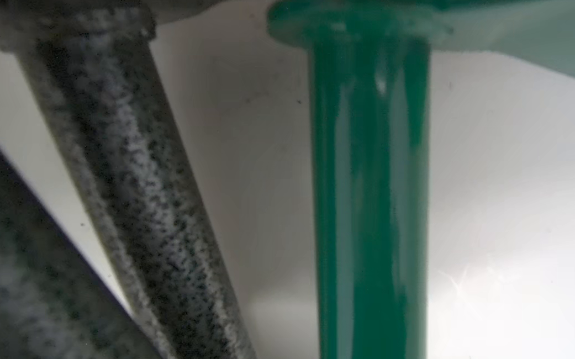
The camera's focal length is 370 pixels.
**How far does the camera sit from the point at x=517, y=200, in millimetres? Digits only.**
85

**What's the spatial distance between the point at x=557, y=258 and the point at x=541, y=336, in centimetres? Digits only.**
2.5

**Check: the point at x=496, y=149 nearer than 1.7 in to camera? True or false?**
false

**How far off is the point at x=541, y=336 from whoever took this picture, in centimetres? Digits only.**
9.5

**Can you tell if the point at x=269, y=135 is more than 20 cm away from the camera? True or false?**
false

